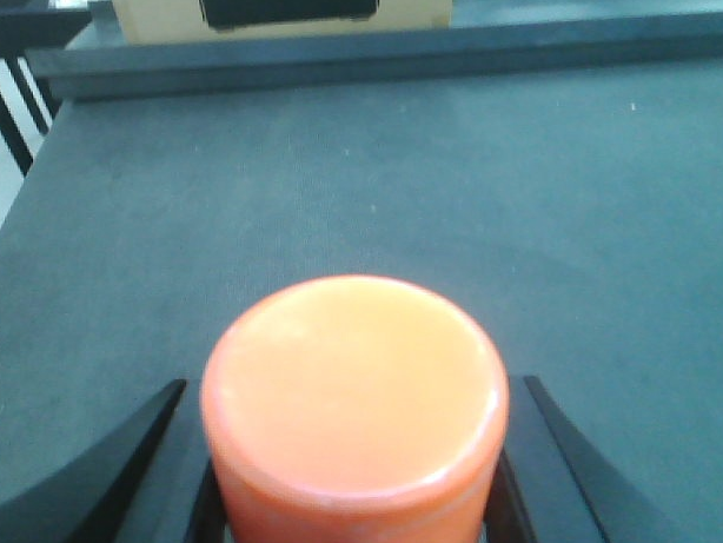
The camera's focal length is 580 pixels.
In the real scene, the point at (21,213) and the point at (337,388) are separated by 73 cm, point to point.
The distance separating the orange cylinder at pixel (356,383) and the point at (104,540) is roughly 4 cm.
As for the point at (682,25) and the orange cylinder at pixel (356,383), the farther away is the point at (682,25).
Comparing how far the point at (21,213) and the point at (337,388) are from the camera, the farther is the point at (21,213).
The distance between the lens and the point at (210,116) is 83 cm.
